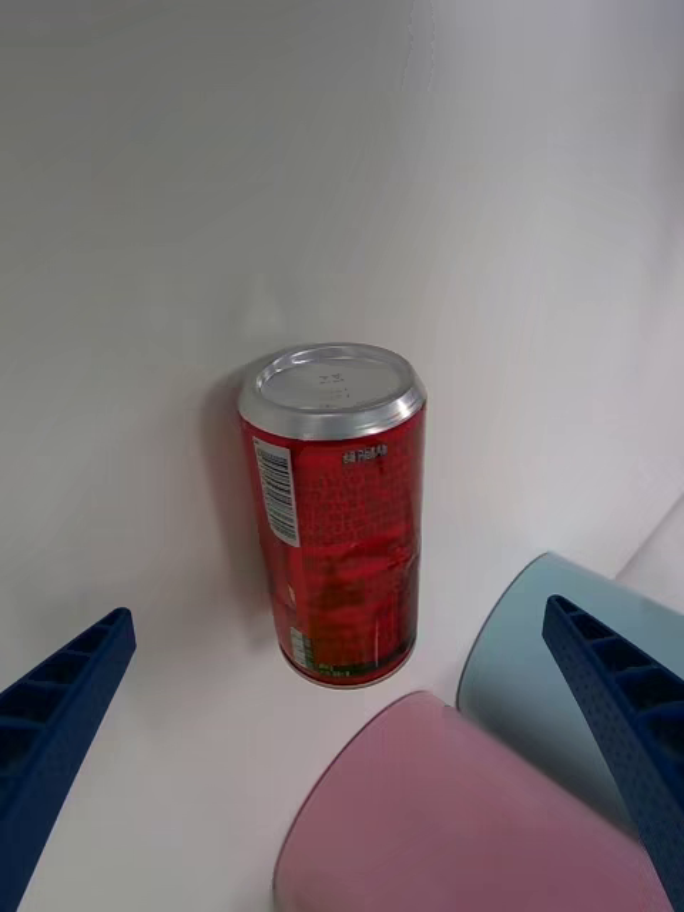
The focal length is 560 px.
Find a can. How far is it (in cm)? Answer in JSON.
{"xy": [335, 460], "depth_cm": 13.8}
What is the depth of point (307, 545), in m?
0.153
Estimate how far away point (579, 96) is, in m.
0.236
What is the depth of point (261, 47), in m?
0.132
